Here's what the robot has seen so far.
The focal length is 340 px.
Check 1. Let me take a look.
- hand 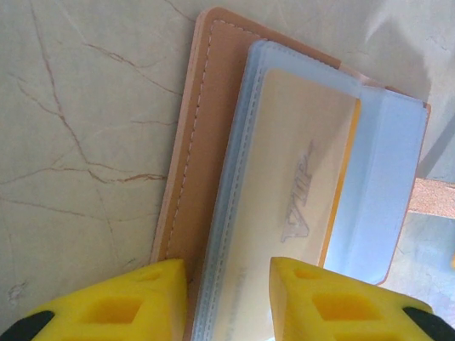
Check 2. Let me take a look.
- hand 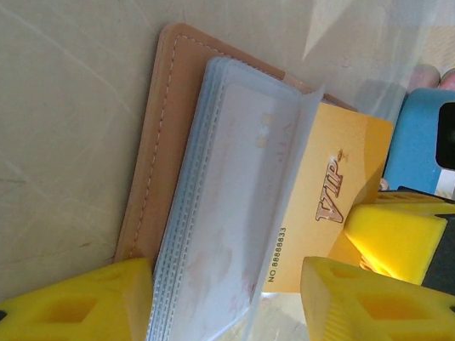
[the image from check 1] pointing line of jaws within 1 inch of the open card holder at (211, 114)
no
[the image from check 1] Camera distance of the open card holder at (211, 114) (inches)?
It's 3.3 inches away.
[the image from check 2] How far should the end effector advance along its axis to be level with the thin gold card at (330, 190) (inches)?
About 2.1 inches along the axis.
